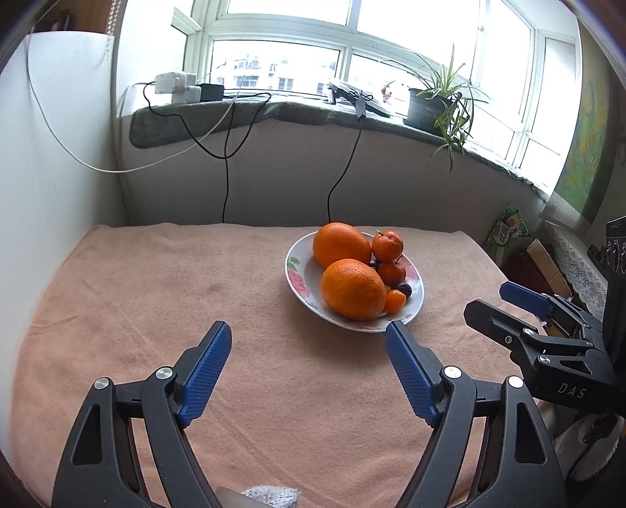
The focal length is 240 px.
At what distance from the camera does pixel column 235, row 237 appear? roughly 356 millimetres
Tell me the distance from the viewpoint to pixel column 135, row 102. roughly 350 millimetres
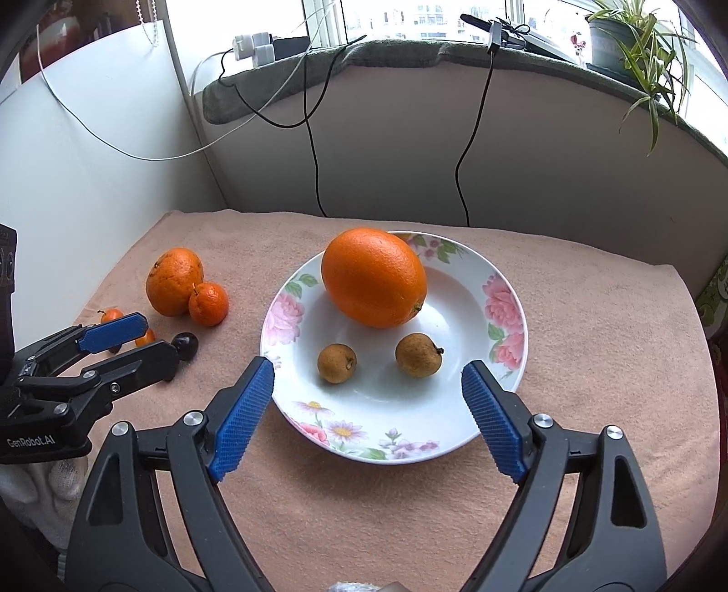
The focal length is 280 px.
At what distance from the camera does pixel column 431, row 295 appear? roughly 216 millimetres
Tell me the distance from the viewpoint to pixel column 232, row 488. roughly 136 millimetres
